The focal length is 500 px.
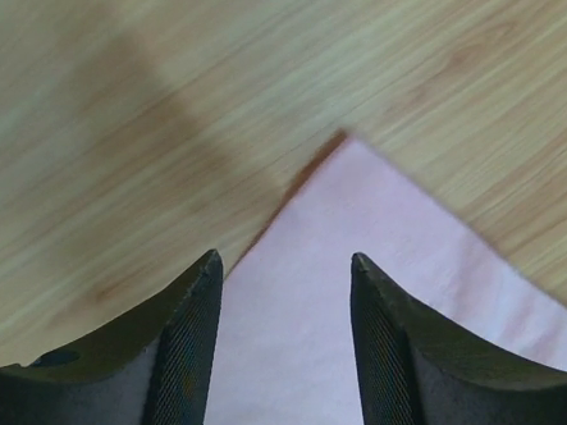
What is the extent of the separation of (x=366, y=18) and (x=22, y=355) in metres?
0.158

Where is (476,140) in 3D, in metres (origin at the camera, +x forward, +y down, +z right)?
(0.181, -0.027, 0.071)

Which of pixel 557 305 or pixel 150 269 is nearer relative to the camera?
pixel 150 269

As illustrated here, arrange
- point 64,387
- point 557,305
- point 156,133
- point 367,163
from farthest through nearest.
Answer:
point 557,305 > point 367,163 > point 156,133 > point 64,387

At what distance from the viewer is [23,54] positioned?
0.440 feet

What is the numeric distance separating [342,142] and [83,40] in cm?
8.5

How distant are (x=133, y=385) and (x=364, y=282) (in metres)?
0.075

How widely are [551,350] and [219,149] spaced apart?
0.190m

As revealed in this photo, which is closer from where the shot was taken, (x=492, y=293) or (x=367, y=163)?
(x=367, y=163)

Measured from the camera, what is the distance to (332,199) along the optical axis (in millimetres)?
175

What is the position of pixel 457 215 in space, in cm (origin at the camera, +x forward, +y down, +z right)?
(19.3, 0.1, 6.7)

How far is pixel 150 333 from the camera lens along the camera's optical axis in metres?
0.089

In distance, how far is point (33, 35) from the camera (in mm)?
133

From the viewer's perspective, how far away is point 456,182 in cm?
18.6

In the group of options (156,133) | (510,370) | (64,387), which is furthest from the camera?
(156,133)

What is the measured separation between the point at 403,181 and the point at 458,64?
4.4 cm

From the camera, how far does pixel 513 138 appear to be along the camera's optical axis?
0.609 feet

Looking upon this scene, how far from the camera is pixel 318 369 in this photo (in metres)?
0.205

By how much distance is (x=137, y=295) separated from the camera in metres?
0.171

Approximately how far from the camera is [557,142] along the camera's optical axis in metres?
0.192

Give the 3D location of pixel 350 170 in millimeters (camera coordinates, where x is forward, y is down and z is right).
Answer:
(173, -14, 23)

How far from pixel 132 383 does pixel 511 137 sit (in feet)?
0.546
